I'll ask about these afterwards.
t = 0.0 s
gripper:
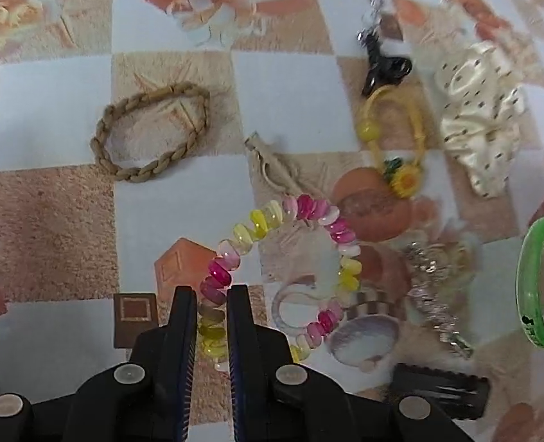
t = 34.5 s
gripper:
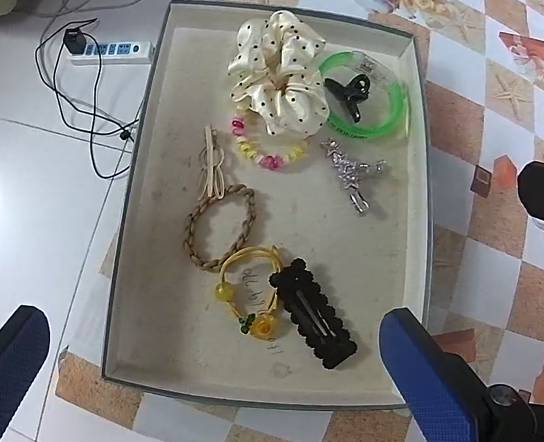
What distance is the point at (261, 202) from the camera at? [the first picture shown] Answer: 196 mm from the camera.
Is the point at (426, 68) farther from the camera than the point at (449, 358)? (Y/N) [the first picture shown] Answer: Y
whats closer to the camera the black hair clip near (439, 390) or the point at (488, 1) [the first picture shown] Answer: The black hair clip near (439, 390) is in front.
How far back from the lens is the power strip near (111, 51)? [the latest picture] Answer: 890 mm from the camera.
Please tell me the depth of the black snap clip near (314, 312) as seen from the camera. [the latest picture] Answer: Somewhere near 275 mm.
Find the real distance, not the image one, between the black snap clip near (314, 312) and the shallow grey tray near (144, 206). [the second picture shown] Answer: About 146 mm.
